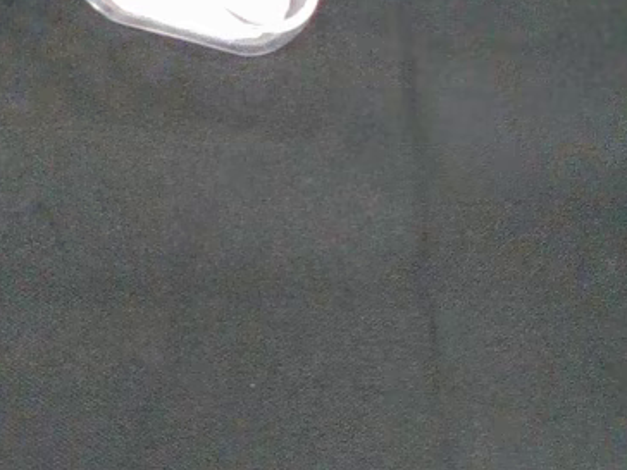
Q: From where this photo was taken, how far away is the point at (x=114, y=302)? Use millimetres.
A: 234 millimetres
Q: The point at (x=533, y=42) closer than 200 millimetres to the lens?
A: no
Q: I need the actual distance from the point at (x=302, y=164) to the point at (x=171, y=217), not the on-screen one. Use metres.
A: 0.034 metres
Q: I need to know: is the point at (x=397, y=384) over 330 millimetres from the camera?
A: no
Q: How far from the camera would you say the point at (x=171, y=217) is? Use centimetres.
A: 24.3 centimetres
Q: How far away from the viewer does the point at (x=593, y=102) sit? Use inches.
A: 10.8 inches
